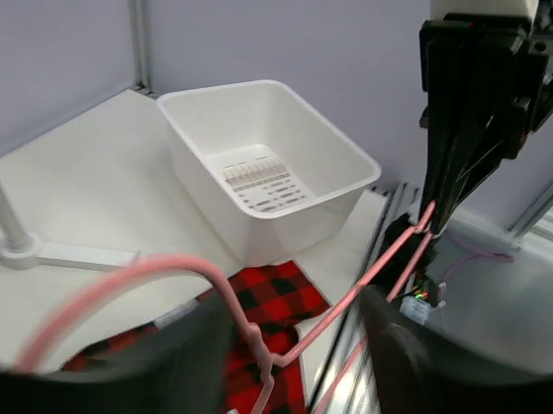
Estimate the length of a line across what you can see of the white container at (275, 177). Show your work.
Real span: about 37.5 cm
Edges: (187, 91), (331, 235)
Apparent span = sqrt((331 - 187)^2 + (235 - 91)^2) = 204 px
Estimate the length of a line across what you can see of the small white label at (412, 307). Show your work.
Real span: about 5.2 cm
Edges: (402, 302), (428, 315)
Apparent span = sqrt((428 - 402)^2 + (315 - 302)^2) = 29 px
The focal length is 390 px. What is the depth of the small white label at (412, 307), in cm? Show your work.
Depth = focal length * real span / apparent span = 390 * 5.2 / 29 = 69.9 cm
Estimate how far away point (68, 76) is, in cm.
82.4
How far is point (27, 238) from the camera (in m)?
0.581
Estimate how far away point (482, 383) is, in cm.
5.0
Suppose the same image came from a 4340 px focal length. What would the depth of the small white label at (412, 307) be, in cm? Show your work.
Depth = focal length * real span / apparent span = 4340 * 5.2 / 29 = 778.2 cm
